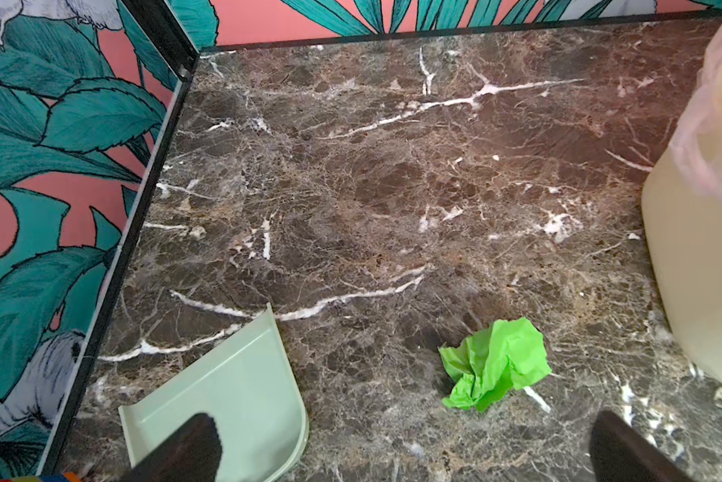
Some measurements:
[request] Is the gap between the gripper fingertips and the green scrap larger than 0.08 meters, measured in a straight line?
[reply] yep
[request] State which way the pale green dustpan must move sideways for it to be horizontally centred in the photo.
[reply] right
